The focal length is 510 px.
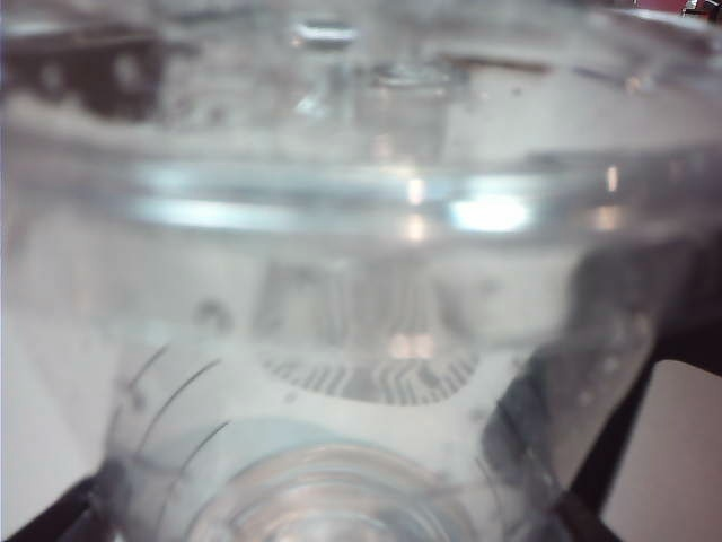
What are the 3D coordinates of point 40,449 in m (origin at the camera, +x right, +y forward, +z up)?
(-0.116, 0.181, -0.063)

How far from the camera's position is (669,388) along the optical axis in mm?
190

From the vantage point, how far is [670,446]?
0.167m

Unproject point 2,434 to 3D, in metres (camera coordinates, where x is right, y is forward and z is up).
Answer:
(-0.133, 0.186, -0.059)

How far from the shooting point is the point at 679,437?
171 mm

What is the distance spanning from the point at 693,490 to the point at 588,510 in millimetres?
98

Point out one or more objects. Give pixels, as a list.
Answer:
- coffee cup (361,340)

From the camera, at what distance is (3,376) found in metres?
0.210

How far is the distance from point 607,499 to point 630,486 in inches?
0.40

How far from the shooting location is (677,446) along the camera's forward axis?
0.167 metres

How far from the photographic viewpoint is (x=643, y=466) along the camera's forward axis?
16.0 cm

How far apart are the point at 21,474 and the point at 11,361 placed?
2.52 inches

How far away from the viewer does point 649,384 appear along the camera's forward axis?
7.54 inches

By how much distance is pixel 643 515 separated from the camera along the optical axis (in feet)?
0.477
